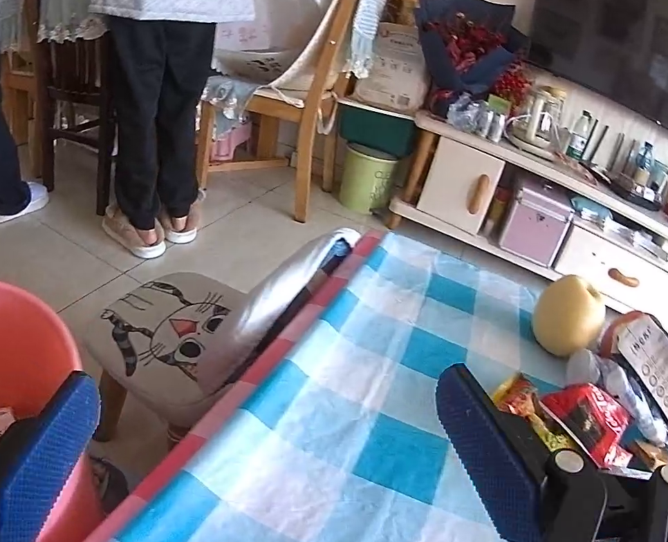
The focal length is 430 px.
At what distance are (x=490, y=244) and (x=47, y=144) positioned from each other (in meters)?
1.631

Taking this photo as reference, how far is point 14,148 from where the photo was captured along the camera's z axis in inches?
40.44

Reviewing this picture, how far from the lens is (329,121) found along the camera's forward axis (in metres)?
1.549

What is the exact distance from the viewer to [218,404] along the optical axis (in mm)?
264

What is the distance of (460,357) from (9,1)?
1.738 meters

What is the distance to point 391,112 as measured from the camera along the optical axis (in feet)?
4.790

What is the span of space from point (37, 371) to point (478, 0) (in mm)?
1752

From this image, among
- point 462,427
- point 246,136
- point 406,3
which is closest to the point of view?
point 462,427

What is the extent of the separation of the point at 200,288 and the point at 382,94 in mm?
1173

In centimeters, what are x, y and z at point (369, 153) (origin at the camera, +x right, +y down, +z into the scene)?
(14.2, -44.0, 156.1)

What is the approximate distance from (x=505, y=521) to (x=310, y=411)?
0.210 metres

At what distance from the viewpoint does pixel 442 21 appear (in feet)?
4.278

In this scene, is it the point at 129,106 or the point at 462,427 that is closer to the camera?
the point at 462,427

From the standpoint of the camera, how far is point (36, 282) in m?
0.925

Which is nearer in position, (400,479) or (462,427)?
(462,427)

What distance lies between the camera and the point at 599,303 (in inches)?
14.39

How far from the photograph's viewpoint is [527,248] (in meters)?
1.382

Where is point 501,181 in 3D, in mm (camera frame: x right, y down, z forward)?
(607, -308, 1413)

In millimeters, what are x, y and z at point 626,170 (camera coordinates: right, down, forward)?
(1214, -383, 1392)

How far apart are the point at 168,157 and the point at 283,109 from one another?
16.62 inches

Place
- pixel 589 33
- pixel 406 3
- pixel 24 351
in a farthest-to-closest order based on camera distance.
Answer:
pixel 406 3 → pixel 589 33 → pixel 24 351

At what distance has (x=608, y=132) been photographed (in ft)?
4.557
